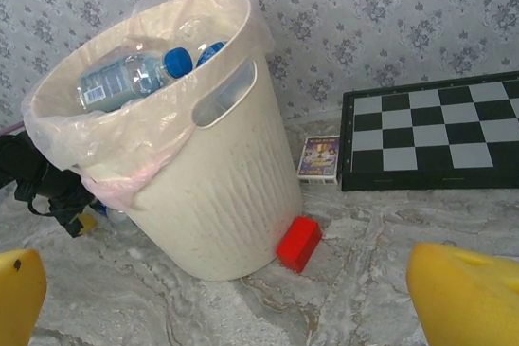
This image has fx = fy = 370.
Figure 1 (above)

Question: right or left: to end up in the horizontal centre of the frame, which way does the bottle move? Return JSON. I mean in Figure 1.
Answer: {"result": "right"}

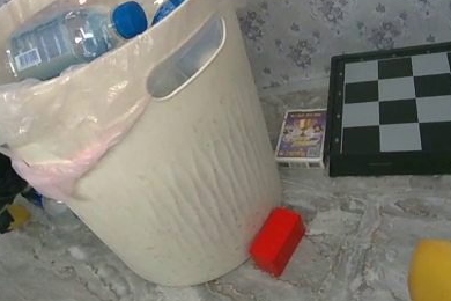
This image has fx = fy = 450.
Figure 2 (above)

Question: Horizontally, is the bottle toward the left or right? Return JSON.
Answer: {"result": "left"}

